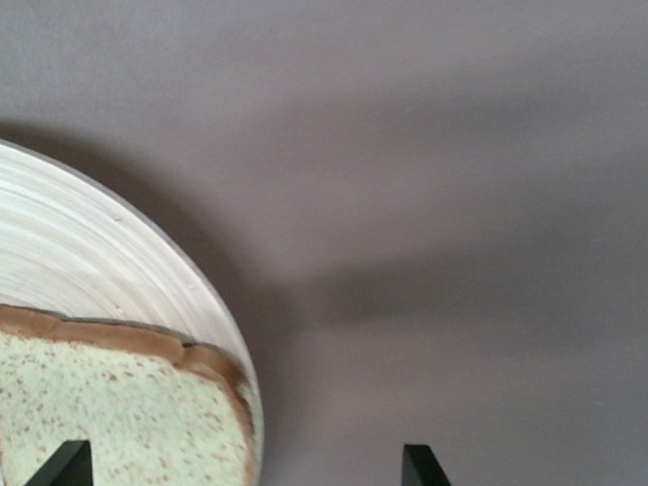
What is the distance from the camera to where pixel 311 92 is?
0.815 feet

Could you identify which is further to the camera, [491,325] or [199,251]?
[491,325]

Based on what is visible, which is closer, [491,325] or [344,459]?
[491,325]

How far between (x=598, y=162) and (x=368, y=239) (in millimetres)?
117

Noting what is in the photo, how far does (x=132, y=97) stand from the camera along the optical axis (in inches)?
9.60

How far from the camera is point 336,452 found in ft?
1.014

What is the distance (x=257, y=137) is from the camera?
0.253 m

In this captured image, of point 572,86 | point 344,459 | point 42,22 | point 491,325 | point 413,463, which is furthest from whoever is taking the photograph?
point 344,459

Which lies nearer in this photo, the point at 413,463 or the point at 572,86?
the point at 413,463

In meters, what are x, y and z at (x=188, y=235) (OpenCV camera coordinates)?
(-0.070, -0.004, 0.266)

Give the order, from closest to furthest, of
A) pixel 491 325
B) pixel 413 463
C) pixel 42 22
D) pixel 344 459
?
pixel 413 463
pixel 42 22
pixel 491 325
pixel 344 459

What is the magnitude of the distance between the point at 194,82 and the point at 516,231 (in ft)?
0.575

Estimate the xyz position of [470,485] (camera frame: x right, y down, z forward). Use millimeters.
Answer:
(90, 149, 322)

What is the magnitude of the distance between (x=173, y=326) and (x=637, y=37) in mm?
251

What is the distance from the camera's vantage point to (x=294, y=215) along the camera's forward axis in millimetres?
265

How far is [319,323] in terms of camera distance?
0.284 m

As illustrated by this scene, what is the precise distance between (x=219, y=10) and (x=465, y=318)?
7.75 inches

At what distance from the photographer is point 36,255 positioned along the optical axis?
23.9 cm

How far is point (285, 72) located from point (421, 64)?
0.205ft

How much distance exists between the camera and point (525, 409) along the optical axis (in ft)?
1.009

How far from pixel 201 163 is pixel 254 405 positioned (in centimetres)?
12.0

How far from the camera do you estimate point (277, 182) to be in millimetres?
260

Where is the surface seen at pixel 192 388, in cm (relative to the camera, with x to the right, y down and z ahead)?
(-6.0, 6.6, 23.3)
